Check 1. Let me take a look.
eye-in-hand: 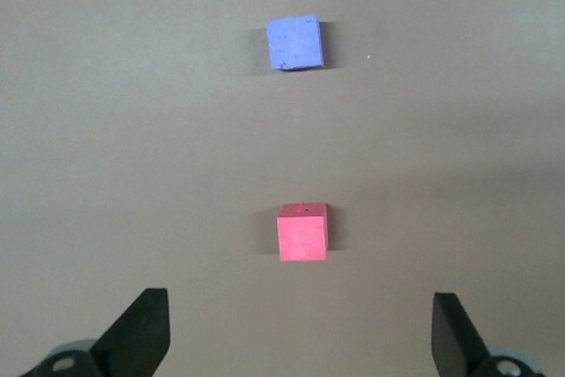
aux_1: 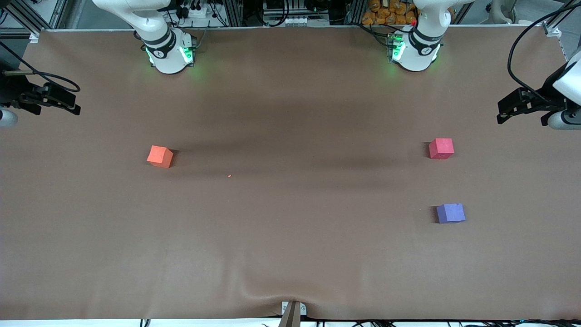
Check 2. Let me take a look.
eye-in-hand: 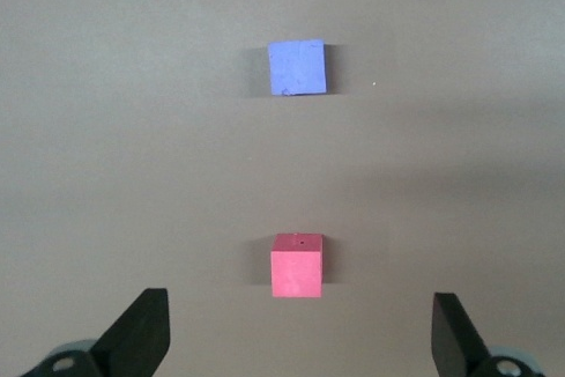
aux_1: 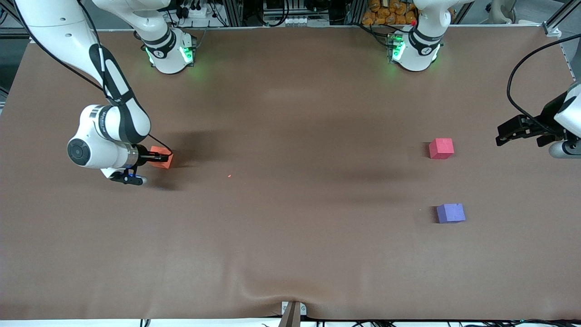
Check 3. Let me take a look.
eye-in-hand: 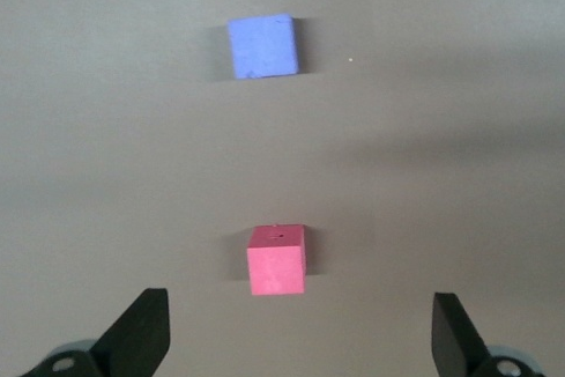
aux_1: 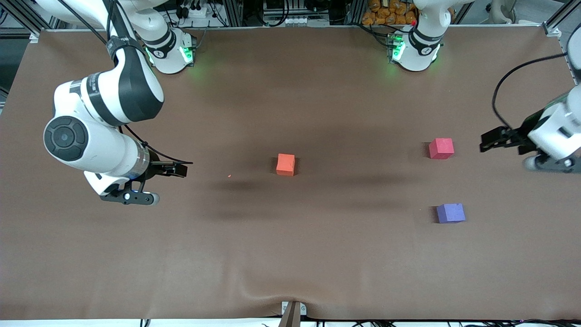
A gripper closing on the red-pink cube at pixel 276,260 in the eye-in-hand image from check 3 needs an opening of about 7 cm.
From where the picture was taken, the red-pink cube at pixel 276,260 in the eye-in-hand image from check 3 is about 50 cm away.
